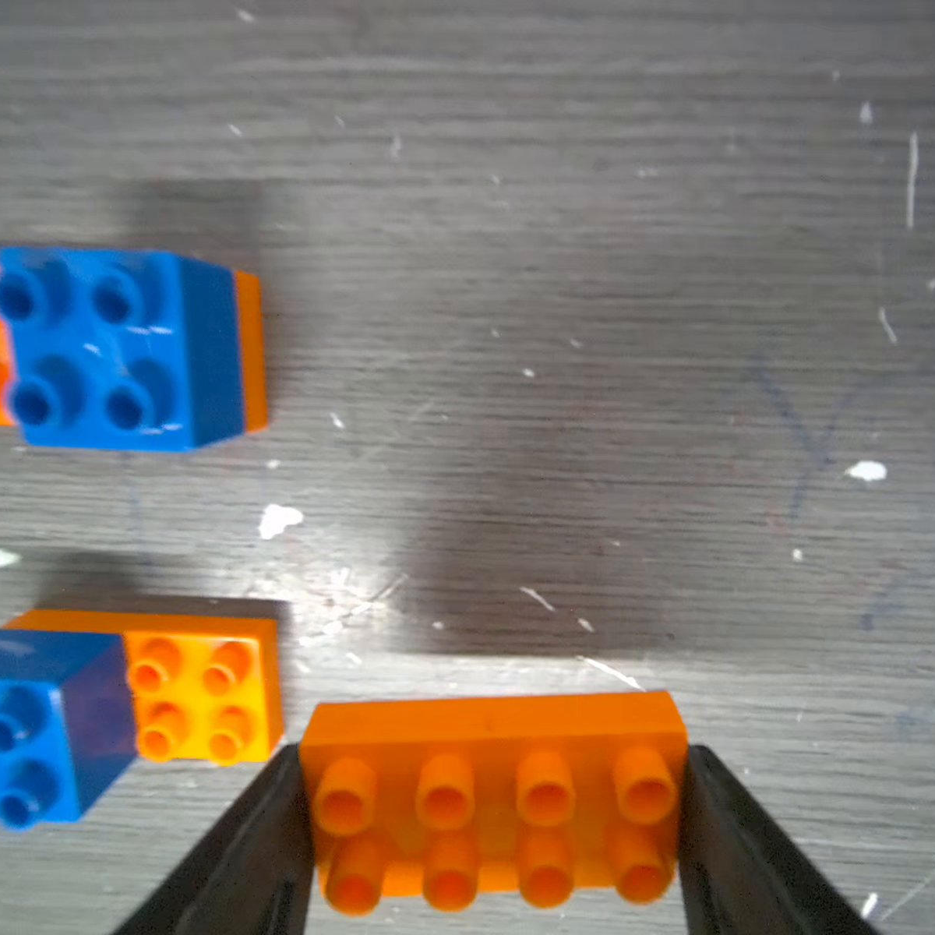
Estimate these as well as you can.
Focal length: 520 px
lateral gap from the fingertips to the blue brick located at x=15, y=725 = 9.8 cm to the left
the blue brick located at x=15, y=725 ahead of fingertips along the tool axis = 0.7 cm
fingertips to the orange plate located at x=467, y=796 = 1.8 cm
